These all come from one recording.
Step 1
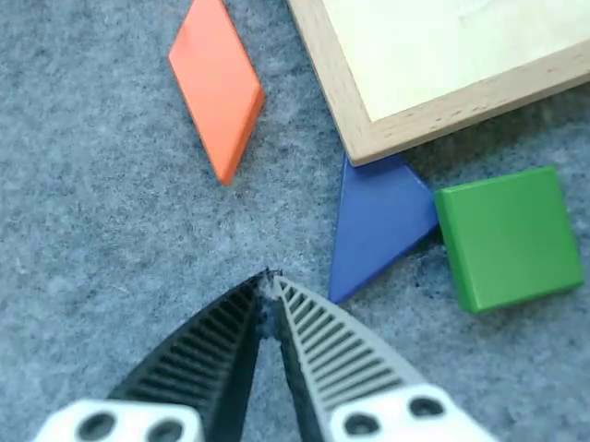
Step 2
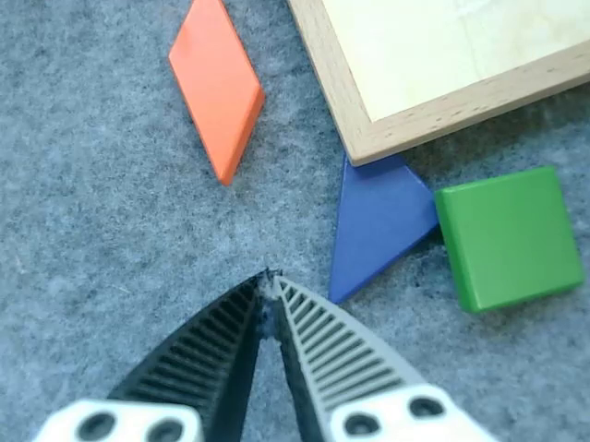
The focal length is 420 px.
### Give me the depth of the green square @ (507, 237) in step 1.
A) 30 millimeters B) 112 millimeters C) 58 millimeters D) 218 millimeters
B) 112 millimeters

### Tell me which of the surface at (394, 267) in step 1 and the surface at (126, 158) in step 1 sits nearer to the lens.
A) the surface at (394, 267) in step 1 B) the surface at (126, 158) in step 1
A) the surface at (394, 267) in step 1

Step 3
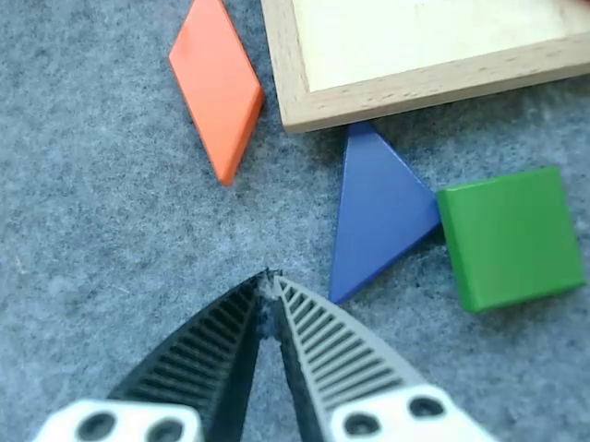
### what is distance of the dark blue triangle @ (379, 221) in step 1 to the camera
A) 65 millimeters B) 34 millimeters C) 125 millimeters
C) 125 millimeters

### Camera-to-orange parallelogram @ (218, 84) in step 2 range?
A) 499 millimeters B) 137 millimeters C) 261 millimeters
B) 137 millimeters

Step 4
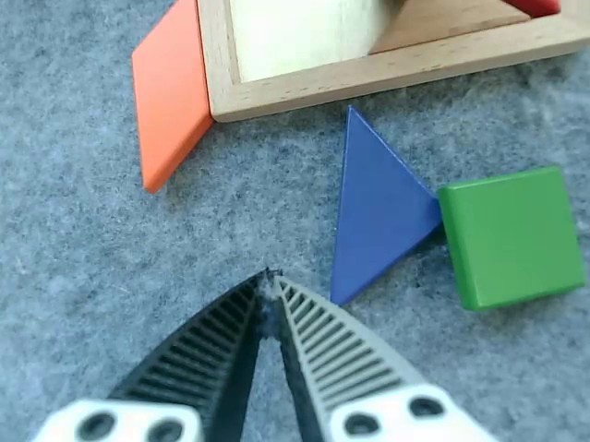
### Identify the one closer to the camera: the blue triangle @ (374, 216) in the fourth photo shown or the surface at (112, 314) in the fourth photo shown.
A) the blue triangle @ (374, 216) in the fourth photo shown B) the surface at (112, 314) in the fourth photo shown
A) the blue triangle @ (374, 216) in the fourth photo shown

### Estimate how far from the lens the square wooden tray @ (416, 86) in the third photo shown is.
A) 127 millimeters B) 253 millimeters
A) 127 millimeters

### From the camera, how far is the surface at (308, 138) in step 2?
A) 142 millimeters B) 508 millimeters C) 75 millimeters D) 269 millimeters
A) 142 millimeters

